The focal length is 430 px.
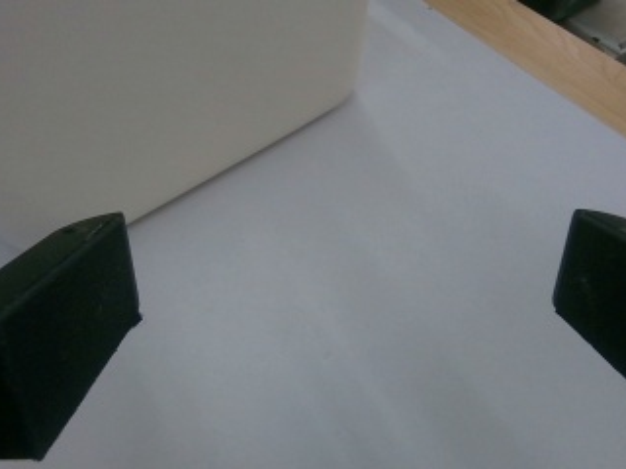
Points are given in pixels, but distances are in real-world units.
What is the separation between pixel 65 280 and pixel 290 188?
0.202 m

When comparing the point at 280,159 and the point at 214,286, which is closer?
the point at 214,286

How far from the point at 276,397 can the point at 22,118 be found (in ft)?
0.526

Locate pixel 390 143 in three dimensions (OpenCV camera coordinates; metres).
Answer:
(0.052, -0.061, 0.284)

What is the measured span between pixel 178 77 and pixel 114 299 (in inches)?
5.66

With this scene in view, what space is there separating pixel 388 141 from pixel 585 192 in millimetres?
126

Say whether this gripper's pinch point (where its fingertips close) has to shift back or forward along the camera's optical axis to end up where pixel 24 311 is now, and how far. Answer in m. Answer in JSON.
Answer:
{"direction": "back", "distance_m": 0.052}

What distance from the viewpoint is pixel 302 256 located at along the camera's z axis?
0.240 m

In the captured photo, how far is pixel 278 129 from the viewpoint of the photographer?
0.271 m

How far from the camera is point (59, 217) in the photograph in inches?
8.35

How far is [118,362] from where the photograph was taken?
0.692 feet

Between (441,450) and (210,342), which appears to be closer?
(441,450)

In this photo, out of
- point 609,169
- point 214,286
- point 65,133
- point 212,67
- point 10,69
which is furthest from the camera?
point 609,169

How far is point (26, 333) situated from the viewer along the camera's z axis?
0.060 metres

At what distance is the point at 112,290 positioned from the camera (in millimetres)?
82

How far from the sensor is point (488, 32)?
0.394 m

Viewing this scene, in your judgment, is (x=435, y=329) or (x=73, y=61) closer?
(x=73, y=61)

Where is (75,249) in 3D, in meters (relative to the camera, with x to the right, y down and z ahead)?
(-0.041, 0.003, 0.073)

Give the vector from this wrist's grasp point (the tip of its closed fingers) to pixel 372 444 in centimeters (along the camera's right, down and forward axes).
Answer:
(1.8, 8.6, 7.7)

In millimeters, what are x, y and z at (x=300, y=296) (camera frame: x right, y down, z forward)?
(-7, 33, 228)

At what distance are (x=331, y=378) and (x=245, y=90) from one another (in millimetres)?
156

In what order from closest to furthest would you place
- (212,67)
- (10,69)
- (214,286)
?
(10,69) → (212,67) → (214,286)

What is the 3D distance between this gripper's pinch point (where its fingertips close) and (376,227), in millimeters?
141

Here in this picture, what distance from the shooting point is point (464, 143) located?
283 millimetres

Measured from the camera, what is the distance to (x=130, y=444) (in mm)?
192

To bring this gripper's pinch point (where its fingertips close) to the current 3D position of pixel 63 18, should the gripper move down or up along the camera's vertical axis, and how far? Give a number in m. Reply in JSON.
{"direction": "up", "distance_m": 0.085}

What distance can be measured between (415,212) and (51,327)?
216mm
